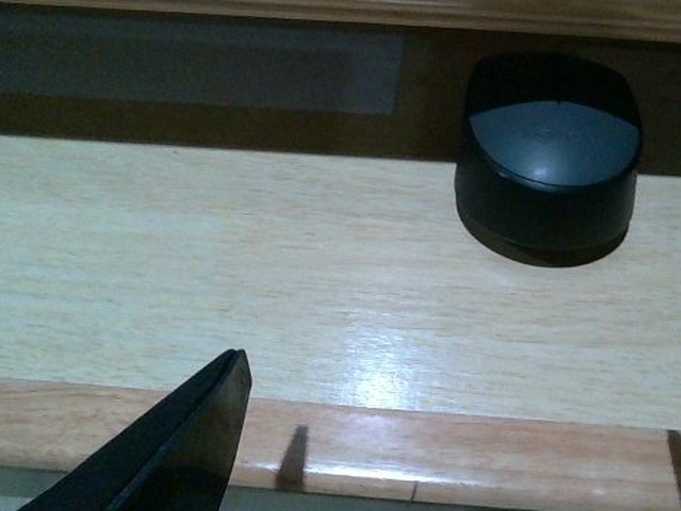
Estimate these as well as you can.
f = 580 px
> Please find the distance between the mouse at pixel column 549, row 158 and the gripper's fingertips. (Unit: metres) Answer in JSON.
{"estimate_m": 0.092}
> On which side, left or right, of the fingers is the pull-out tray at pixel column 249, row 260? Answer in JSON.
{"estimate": "left"}
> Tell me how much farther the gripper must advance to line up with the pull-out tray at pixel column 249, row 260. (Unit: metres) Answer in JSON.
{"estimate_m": 0.083}
